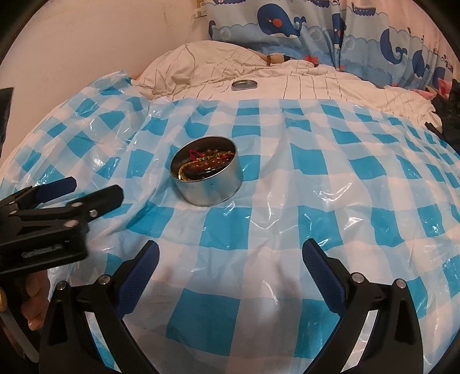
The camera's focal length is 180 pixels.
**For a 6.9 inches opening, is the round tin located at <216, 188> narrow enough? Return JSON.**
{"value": true}

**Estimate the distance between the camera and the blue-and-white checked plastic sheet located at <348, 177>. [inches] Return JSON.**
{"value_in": 7.9}

